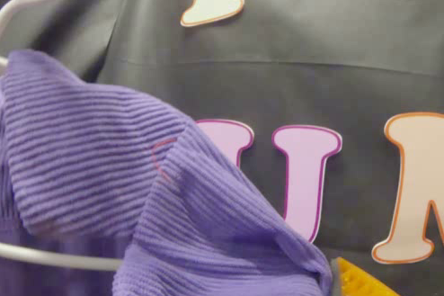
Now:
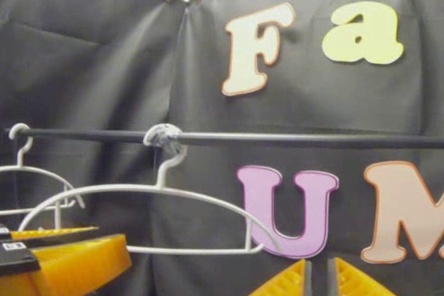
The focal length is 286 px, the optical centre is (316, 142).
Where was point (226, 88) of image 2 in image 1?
[187, 18]
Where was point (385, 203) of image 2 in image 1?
[410, 174]
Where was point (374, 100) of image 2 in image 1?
[393, 34]
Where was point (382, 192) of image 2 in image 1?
[408, 158]
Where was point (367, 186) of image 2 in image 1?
[386, 149]
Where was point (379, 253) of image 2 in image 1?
[398, 248]
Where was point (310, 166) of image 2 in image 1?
[299, 120]
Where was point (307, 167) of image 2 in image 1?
[295, 121]
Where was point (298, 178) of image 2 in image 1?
[280, 136]
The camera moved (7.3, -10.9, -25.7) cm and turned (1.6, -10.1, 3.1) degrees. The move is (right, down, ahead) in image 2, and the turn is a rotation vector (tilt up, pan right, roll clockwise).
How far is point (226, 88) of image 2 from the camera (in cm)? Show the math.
Match in image 1: (187, 18)
Lens distortion: too large to triangulate
Estimated depth ≈ 90.1 cm
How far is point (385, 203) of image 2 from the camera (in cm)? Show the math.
Match in image 1: (410, 174)
Lens distortion: too large to triangulate
Estimated depth ≈ 69.1 cm
